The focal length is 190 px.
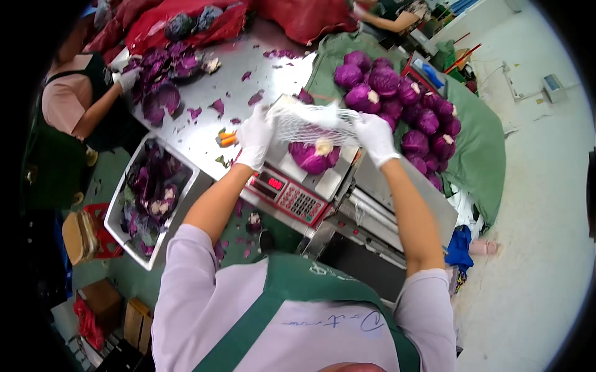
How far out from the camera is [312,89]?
64.9 cm

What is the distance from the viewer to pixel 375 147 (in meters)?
0.343

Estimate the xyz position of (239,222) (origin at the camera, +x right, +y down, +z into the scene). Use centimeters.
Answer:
(-50.8, 19.1, 125.8)

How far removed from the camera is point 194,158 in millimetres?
516

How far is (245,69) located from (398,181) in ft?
2.213

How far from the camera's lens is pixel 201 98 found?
539 millimetres

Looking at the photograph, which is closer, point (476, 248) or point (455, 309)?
point (455, 309)

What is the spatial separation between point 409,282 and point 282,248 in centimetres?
116.8

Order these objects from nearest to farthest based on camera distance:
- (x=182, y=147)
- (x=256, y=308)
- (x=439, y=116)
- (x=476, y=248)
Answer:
1. (x=256, y=308)
2. (x=182, y=147)
3. (x=439, y=116)
4. (x=476, y=248)

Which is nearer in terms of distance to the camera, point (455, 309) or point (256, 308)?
point (256, 308)

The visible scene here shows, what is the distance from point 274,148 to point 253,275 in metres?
0.325

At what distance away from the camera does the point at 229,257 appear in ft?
4.125

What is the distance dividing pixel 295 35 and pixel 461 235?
1149mm

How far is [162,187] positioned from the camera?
2.128 ft

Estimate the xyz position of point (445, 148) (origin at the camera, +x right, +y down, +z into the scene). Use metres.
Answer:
(0.522, -0.184, 0.600)

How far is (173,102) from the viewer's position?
0.496 m

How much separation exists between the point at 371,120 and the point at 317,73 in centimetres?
44.8

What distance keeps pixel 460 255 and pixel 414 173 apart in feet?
1.841

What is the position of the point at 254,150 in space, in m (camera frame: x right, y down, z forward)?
(-0.114, -0.088, 0.365)

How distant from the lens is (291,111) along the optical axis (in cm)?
37.4

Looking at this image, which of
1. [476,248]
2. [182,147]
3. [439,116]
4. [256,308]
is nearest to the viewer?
[256,308]

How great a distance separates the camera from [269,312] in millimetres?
205
